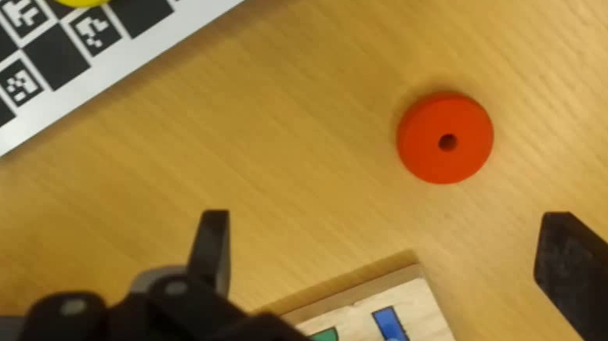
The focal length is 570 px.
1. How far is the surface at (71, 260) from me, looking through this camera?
26.3 cm
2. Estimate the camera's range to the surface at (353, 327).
26.0 cm
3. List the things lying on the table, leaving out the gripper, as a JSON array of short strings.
["red disc with a hole", "black and white checkered board", "wooden board with blue and green shapes", "yellow object"]
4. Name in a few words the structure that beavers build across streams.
A dam
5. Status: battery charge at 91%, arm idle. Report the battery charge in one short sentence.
The battery charge is 91%.
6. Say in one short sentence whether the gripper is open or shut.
The gripper is open.
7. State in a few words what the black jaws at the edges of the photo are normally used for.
Gripping and holding objects
